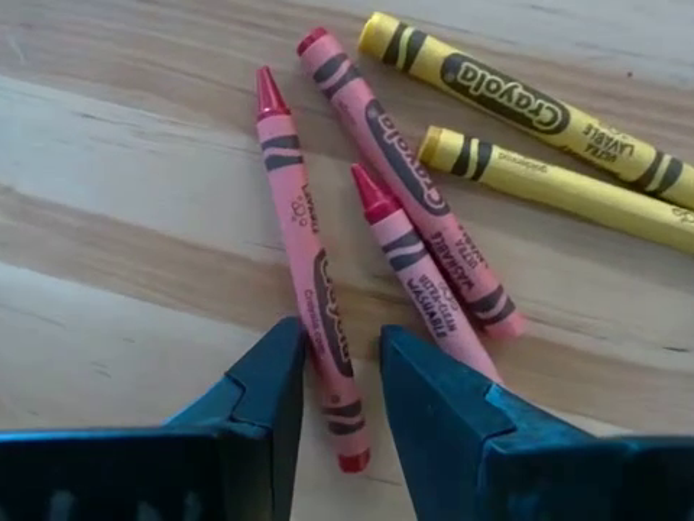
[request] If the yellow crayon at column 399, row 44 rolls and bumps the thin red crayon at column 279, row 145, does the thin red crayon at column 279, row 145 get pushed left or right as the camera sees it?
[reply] left
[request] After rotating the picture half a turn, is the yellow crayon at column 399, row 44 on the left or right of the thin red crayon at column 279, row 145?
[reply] left
